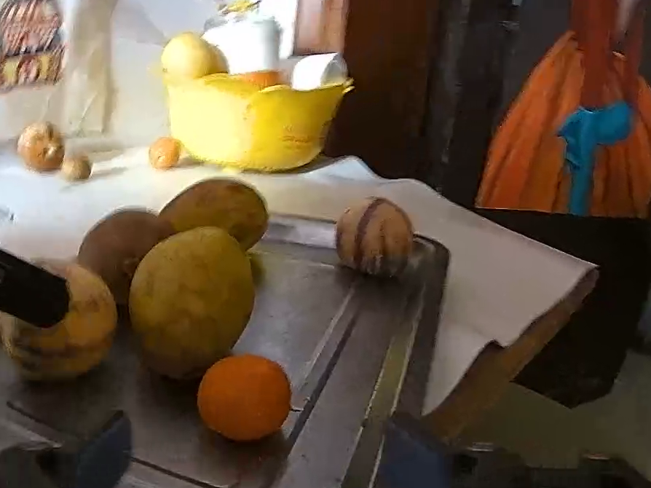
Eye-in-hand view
Query: Measured side to side, is the small mandarin near x=243, y=396 larger than 0.02 meters? Return a boolean.
Result: True
Query: Where in the image do you see a yellow bowl, and how far from the camera (in meters)?
Result: x=258, y=122, 0.51 meters
Query: Find the depth of the metal tray near x=396, y=370. No need to be exact. Tell me briefly.
Result: Estimated at 0.22 meters.
